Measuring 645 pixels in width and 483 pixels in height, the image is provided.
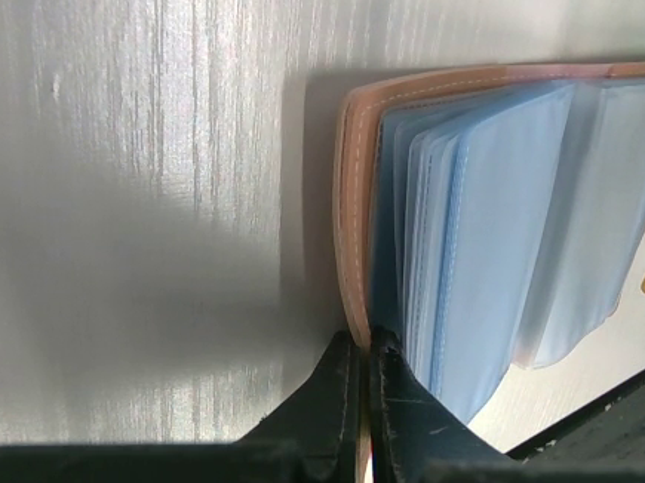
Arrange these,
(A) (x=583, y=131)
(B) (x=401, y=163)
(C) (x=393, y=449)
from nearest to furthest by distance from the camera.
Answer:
(C) (x=393, y=449) → (B) (x=401, y=163) → (A) (x=583, y=131)

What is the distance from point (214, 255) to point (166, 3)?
4.7 cm

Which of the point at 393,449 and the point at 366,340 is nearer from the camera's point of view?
the point at 393,449

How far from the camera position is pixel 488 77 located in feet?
0.445

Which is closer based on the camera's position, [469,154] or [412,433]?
[412,433]

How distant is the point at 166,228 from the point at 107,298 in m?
0.016

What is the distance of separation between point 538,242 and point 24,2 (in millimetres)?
136

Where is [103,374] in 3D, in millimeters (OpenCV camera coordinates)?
(-42, 26, 113)

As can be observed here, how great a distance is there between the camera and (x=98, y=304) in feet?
0.350

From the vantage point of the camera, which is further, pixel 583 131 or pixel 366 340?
pixel 583 131

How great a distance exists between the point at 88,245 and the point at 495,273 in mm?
98

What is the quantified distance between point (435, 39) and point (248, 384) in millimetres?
90

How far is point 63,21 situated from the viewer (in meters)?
0.086

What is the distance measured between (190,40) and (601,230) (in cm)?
14.4

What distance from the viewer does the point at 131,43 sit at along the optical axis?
9.2 cm

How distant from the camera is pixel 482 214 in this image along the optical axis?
5.19 inches

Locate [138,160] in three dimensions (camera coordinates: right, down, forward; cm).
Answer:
(-3.1, -1.3, 10.0)

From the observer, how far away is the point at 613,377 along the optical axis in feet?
0.991

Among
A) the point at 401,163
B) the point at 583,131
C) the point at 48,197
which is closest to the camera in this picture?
the point at 48,197

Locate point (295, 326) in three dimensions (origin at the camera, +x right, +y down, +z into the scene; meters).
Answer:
(-0.006, 0.021, 0.139)

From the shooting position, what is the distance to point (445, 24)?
128mm

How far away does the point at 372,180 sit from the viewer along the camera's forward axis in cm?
11.9

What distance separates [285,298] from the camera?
0.133 meters
